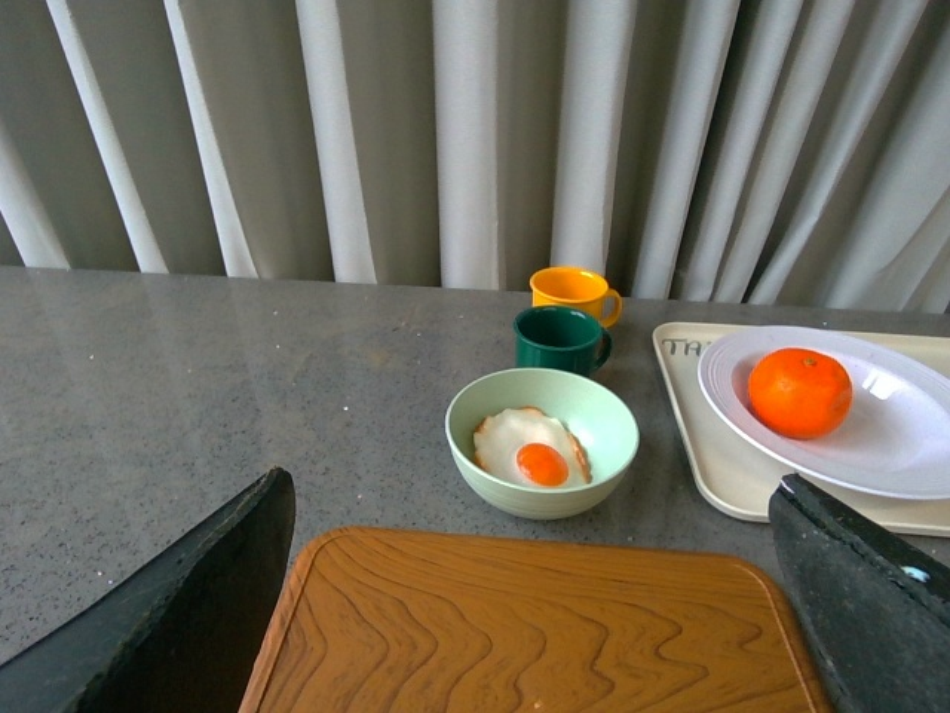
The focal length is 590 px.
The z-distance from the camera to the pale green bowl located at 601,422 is 43.2 cm.
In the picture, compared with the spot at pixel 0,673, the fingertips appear higher.
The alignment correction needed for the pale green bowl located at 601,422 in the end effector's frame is 8.5 cm to the right and 18.3 cm down.
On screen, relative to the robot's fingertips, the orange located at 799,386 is higher.
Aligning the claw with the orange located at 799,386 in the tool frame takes 23.6 cm to the right and 16.7 cm down.
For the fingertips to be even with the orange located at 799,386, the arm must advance 29.8 cm.
